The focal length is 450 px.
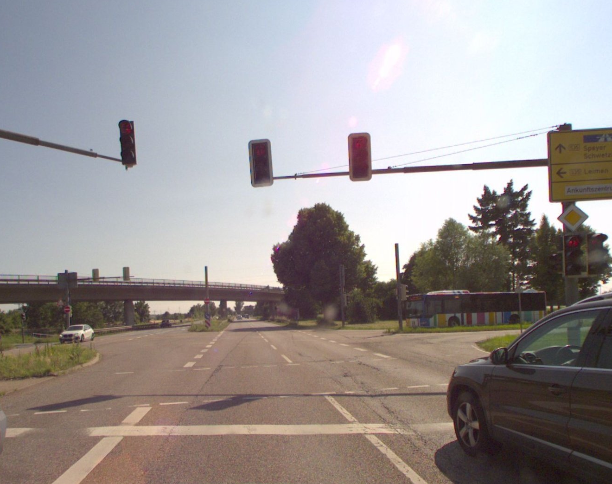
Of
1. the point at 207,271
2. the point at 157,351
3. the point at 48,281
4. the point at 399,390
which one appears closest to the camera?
the point at 399,390

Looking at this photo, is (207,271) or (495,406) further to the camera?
(207,271)

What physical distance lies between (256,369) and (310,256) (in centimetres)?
4219

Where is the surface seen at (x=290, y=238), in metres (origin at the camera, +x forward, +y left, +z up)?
(59.37, 2.33, 0.31)

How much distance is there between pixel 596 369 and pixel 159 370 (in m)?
11.0

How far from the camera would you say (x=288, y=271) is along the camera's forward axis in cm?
5439

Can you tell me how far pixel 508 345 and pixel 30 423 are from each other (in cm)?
630

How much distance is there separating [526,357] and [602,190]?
12.3 meters

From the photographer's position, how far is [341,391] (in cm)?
872

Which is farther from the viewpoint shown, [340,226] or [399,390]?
[340,226]

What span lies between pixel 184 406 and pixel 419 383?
521 centimetres

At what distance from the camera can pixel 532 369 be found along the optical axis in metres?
4.01

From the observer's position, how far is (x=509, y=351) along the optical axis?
4.49 meters

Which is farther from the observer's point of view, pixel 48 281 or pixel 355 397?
pixel 48 281

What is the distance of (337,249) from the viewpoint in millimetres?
53992

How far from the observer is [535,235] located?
61.6 m

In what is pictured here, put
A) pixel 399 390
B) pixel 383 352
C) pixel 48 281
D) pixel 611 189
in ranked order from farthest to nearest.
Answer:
pixel 48 281
pixel 383 352
pixel 611 189
pixel 399 390

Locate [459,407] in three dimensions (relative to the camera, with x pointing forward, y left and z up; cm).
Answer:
(515, -169, -184)

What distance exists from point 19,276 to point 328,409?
56.0m

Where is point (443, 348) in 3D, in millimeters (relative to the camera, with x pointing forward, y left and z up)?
(18532, -5339, -4245)

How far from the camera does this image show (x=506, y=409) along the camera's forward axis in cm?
423

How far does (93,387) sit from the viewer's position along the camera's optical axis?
353 inches

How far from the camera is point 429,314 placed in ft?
118
